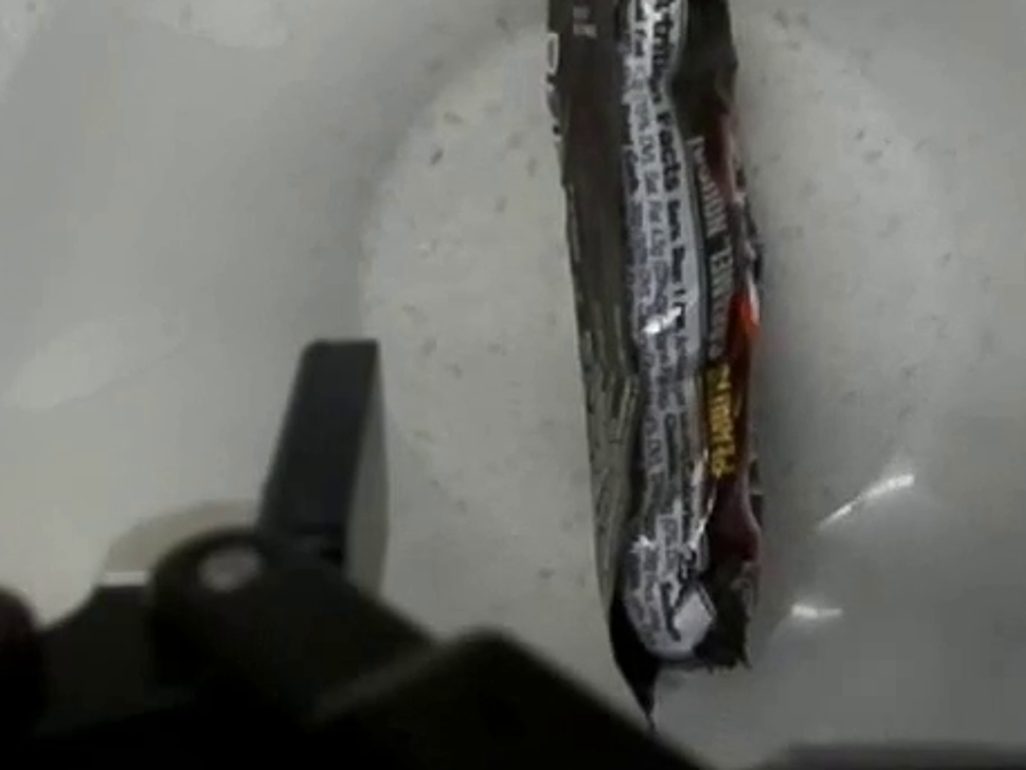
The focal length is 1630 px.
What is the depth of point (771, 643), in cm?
29.9
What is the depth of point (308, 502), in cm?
12.6
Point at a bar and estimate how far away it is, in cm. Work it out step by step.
Pixel: (664, 301)
Endpoints: (574, 310), (757, 292)
Size in pixels = √((757 - 574)² + (310 - 292)²) = 184 px
Real size ≈ 2.8 cm
Distance from the camera = focal length × real size / size in pixels = 1630 × 2.8 / 184 = 24.8 cm
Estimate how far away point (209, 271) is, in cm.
24.4
